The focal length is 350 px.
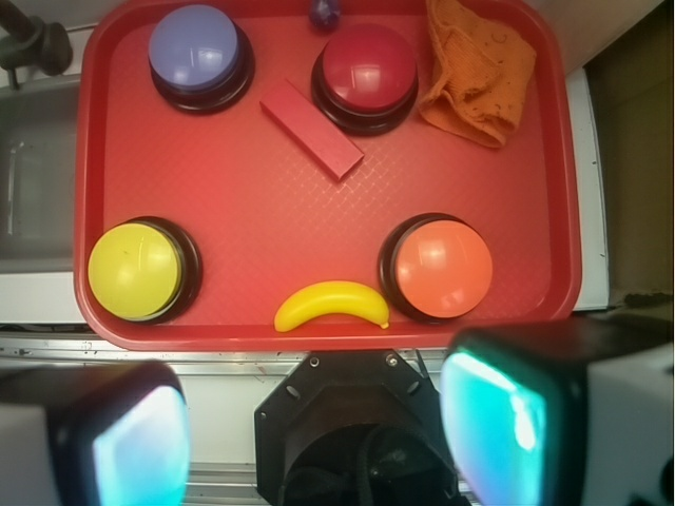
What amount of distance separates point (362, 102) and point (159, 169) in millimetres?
175

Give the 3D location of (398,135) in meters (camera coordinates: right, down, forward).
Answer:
(0.066, -0.105, 0.294)

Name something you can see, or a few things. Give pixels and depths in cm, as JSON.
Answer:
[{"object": "rag", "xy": [477, 72], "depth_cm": 27.1}]

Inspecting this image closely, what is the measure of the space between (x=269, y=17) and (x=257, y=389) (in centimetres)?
32.4

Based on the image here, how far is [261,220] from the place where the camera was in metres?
0.288

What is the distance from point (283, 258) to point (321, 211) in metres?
0.050

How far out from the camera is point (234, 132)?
291 mm

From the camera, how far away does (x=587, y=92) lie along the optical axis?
31.3cm

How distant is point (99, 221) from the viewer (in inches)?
11.15

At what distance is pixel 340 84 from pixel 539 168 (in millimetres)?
191

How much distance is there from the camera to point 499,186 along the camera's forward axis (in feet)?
0.973

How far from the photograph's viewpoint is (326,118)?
28.3cm

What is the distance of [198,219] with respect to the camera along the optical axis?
0.287 m

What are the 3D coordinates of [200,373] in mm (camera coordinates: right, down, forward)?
(-102, 99, 293)

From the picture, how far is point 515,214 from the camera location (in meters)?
0.296
